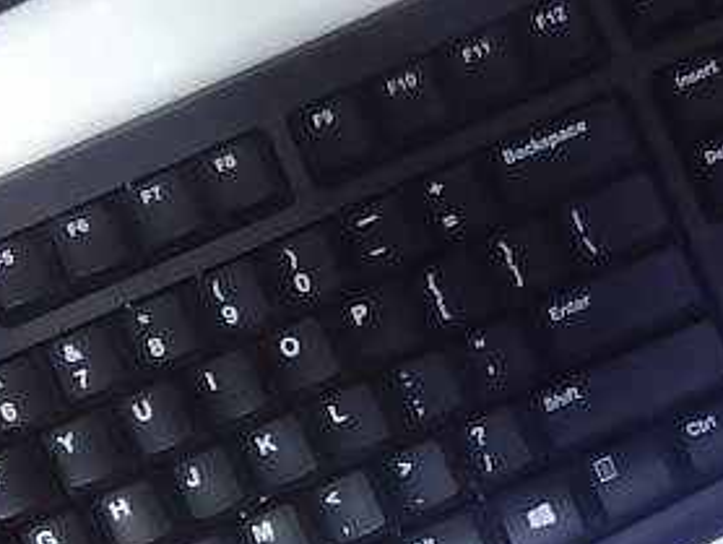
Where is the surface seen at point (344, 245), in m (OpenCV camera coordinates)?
(-0.004, -0.006, 0.283)

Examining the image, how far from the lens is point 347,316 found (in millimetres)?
282

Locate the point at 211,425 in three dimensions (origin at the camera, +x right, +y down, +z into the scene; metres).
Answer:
(-0.036, 0.037, 0.285)

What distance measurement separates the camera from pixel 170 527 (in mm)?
285

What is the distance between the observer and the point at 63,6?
31.3 centimetres

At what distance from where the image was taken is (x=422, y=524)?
28.1 cm

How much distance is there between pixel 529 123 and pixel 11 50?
0.135 m

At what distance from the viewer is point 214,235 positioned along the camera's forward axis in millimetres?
286

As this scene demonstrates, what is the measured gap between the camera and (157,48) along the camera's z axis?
1.018 ft

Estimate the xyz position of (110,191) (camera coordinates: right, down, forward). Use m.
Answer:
(-0.060, -0.019, 0.289)

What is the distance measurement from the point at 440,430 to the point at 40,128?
12.9 cm

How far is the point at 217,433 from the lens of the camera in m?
0.285

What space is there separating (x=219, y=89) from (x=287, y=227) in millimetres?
37

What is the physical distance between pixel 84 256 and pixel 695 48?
0.505 feet

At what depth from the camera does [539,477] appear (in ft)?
0.909

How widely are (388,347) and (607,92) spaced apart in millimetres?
80

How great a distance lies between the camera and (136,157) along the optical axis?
0.951 ft
